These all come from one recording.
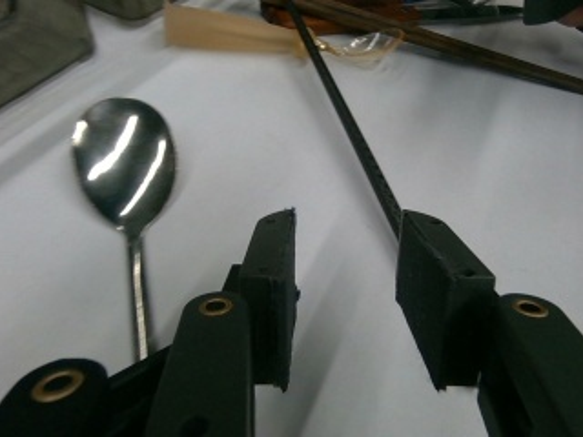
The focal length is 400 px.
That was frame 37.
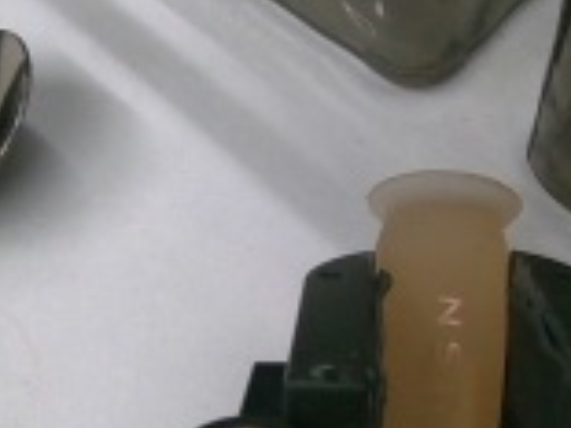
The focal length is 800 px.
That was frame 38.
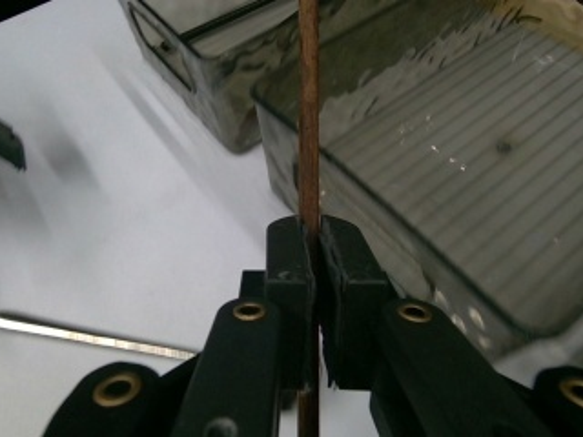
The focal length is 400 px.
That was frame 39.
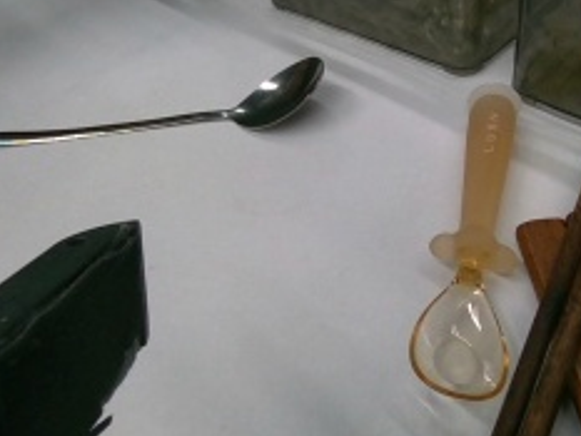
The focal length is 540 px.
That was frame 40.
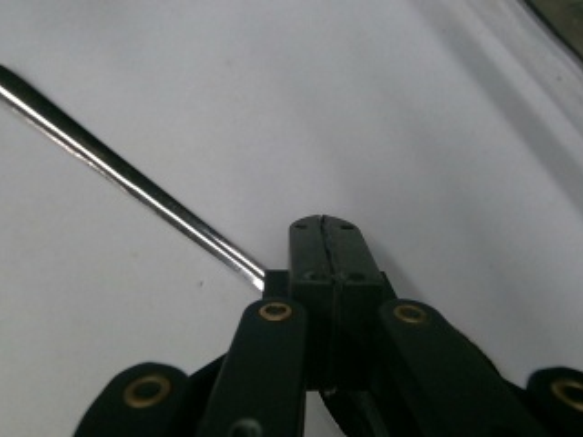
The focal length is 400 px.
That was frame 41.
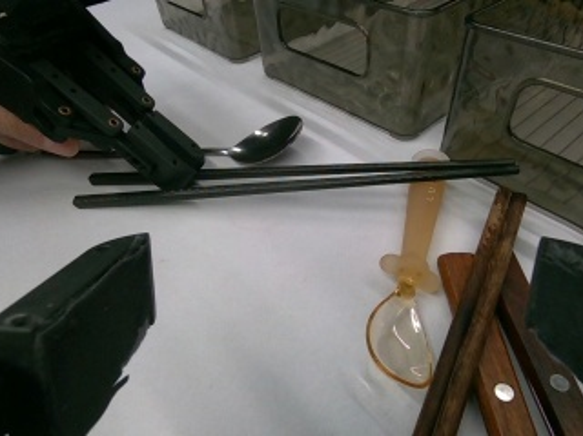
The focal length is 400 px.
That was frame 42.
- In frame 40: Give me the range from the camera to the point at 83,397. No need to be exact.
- 75 mm.
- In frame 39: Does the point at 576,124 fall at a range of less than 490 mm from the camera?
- Yes.
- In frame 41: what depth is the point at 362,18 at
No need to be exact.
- 133 mm.
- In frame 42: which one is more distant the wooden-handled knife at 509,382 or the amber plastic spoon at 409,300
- The amber plastic spoon.
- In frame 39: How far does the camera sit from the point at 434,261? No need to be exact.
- 138 mm.
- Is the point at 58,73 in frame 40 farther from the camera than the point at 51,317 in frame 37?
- Yes.
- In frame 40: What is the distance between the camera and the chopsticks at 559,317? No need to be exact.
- 140 mm.
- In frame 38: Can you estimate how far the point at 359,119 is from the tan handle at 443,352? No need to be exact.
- 71 mm.
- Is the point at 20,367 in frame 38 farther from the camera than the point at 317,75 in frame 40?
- No.
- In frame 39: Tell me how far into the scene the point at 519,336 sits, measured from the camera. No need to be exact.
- 125 mm.
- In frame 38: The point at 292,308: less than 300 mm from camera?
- Yes.
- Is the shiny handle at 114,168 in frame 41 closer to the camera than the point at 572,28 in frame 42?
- Yes.
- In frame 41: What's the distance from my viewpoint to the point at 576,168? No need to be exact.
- 116 mm.
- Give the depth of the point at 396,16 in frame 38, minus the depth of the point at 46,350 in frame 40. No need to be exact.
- 65 mm.
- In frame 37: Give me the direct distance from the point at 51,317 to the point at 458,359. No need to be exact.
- 119 mm.
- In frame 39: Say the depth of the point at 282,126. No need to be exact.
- 174 mm.
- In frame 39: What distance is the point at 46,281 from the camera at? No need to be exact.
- 224 mm.
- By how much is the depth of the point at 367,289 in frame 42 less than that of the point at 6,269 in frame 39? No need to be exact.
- 56 mm.
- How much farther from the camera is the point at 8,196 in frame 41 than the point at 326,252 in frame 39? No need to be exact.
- 33 mm.
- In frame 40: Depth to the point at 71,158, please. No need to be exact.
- 270 mm.
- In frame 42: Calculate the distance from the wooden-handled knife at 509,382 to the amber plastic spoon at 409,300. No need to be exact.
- 45 mm.
